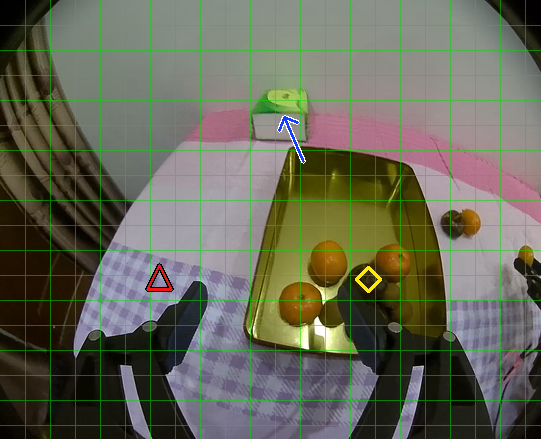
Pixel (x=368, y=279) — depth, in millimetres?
167 mm.

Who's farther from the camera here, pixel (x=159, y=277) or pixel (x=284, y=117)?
Pixel (x=284, y=117).

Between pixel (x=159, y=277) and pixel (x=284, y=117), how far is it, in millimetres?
302 mm.

